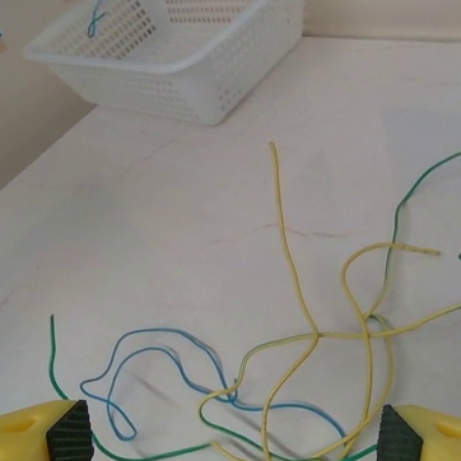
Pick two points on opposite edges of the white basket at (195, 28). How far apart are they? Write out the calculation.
Physical size ≈ 31.5 cm
Edge pixels: (49, 63), (302, 22)
Size in the image = √((302 − 49)² + (63 − 22)²) = 256 px
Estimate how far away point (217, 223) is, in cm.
47.1
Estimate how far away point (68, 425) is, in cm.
8.4
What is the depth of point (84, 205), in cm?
57.0
